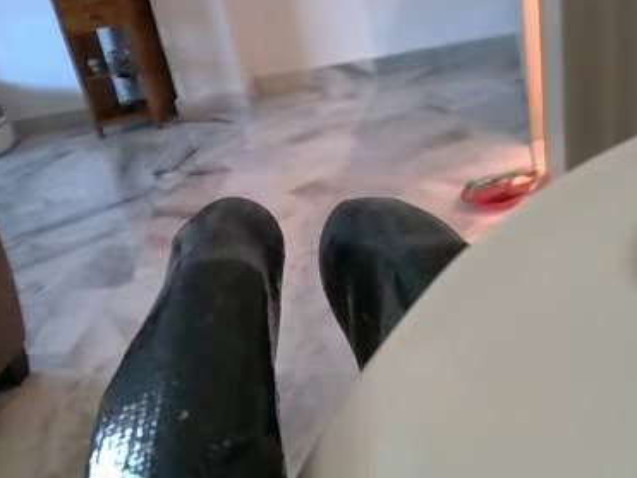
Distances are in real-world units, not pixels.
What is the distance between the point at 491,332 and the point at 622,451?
0.065 ft

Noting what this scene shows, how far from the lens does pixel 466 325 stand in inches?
3.37

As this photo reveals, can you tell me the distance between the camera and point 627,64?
94.2 centimetres

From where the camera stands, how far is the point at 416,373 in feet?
0.284

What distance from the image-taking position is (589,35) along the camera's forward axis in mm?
937

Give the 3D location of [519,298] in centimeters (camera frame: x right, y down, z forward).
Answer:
(2.3, 0.7, 8.3)

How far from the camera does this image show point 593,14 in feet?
3.035

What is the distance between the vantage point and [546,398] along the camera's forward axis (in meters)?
0.073

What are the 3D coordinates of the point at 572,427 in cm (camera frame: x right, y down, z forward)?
(2.4, 1.8, 7.0)

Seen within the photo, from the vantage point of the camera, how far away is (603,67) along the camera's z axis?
95.0cm

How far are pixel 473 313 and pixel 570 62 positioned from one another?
3.129 ft

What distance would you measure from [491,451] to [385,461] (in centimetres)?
1.3

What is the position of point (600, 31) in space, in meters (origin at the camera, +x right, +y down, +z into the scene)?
(0.357, -0.265, 0.932)

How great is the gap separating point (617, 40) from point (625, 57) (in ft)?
0.084

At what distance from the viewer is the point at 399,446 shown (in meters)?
0.079

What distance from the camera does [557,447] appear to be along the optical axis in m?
0.069
